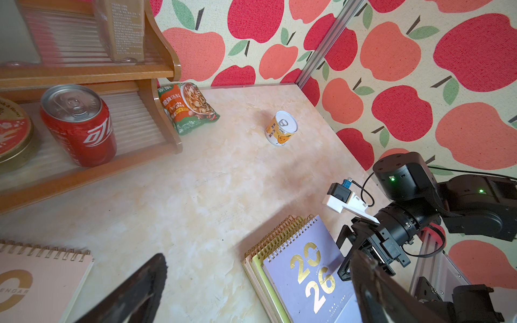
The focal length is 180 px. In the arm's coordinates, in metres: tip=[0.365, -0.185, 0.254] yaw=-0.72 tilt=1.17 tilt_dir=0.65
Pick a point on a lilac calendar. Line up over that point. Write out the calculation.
Lilac calendar: at (307, 276)
Going straight down, the gripper lands at: (187, 291)
Offset right in the image ~ 0.179 m
Offset up in the image ~ 0.020 m
Image right, in the arm's axes = (cos(yaw), sin(yaw)) = (cos(-0.72), sin(-0.72)) = (0.752, -0.659)
Image up, in the arm's axes = (-sin(yaw), cos(yaw)) = (0.659, 0.752)
Move = offset right * image right + offset up * image up = 0.179 * (0.752, -0.659) + 0.020 * (0.659, 0.752) = (0.148, -0.103) m
Goal = tip + move = (0.365, -0.185) + (0.148, -0.103) = (0.513, -0.288) m
Length of the move = sqrt(0.148**2 + (-0.103)**2) = 0.180 m
Lined up already (within 0.02 m)? 0.180 >= 0.02, so no
